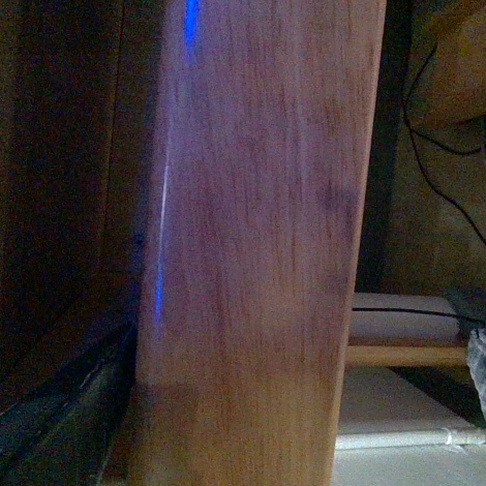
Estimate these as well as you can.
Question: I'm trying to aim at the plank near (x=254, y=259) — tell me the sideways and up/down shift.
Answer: 11 mm to the left, 28 mm up

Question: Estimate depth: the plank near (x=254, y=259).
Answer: 82 mm

